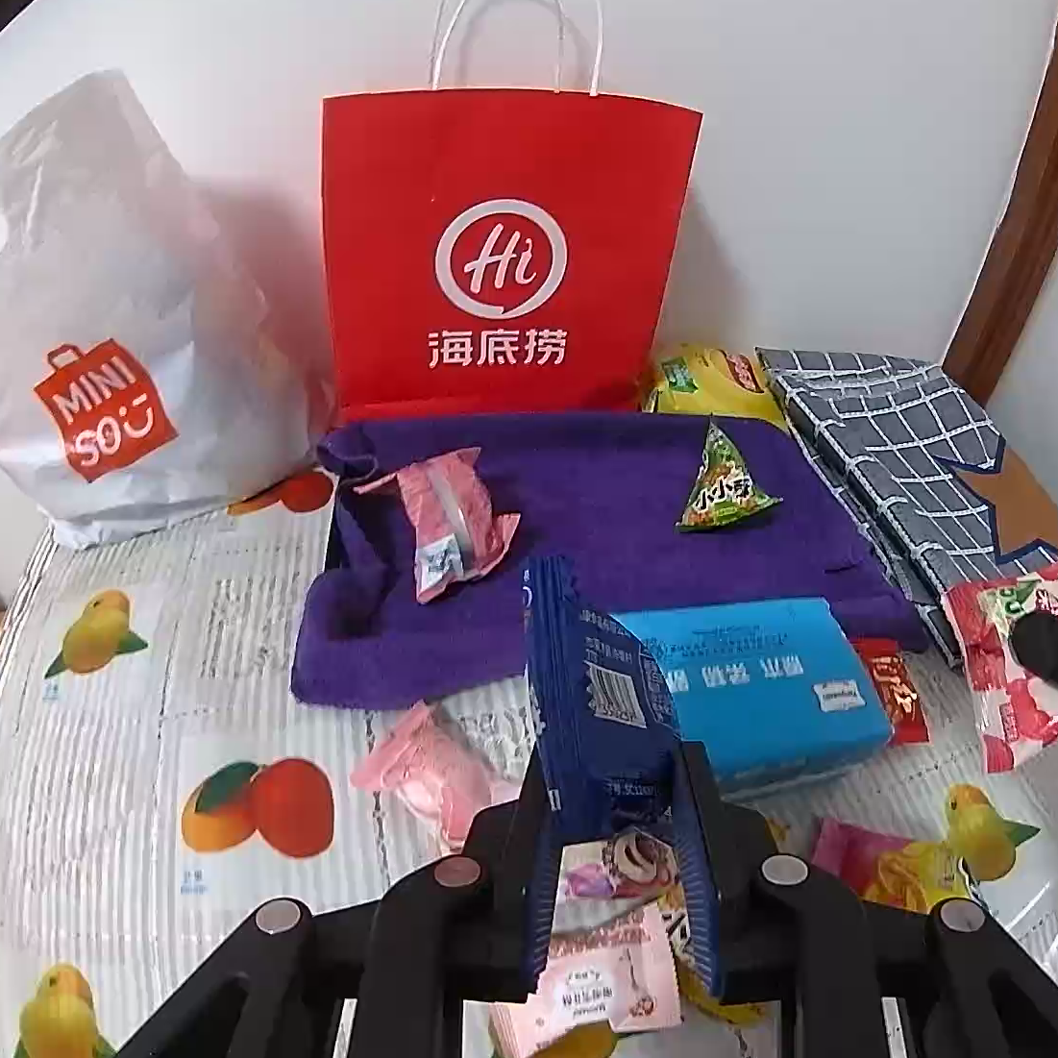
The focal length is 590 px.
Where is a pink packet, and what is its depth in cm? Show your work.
Position in the image: (458, 537)
Edge pixels: (413, 463), (479, 577)
Size in the image = √((479 - 413)² + (577 - 463)²) = 132 px
Real size ≈ 7.5 cm
Distance = focal length · real size / size in the image = 590 · 7.5 / 132 = 33.5 cm
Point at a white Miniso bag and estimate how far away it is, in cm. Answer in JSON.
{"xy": [170, 351], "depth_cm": 24.5}
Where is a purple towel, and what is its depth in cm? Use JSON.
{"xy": [597, 490], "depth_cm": 41.4}
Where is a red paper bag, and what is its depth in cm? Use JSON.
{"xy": [495, 230], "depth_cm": 30.6}
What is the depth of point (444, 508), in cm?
31.1
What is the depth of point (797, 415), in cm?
45.7
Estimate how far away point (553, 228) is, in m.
0.313
